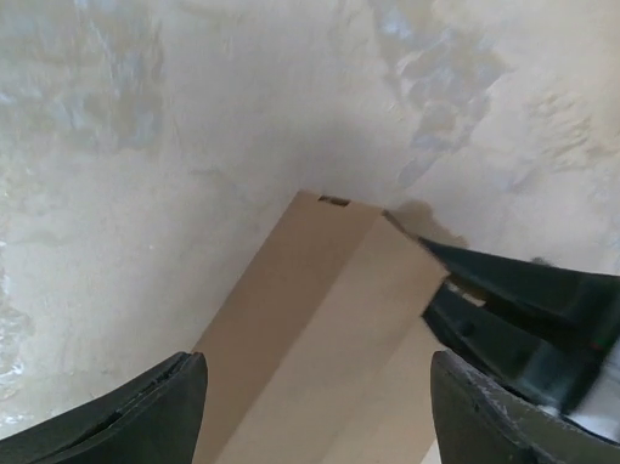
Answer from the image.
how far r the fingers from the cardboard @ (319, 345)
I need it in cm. around 7.6 cm
